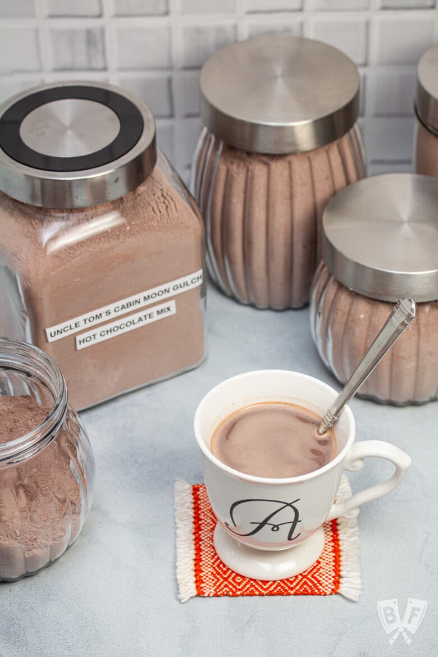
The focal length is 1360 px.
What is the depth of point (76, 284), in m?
0.838
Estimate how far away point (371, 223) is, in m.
0.870
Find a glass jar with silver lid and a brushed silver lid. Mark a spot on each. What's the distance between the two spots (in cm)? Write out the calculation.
Glass jar with silver lid: pixel (274, 163), depth ≈ 89.9 cm
Brushed silver lid: pixel (279, 95), depth ≈ 90.2 cm
Offset across the image ≈ 4.6 cm
Depth offset = 90.2 - 89.9 = 0.3 cm
Straight-line distance = √(offset across the image² + depth offset²) = √(4.6² + 0.3²) = 4.6 cm
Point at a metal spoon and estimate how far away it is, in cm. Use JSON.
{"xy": [372, 359], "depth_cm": 76.8}
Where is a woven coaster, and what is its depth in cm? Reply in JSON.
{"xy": [232, 584], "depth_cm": 79.7}
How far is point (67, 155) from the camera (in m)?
0.825
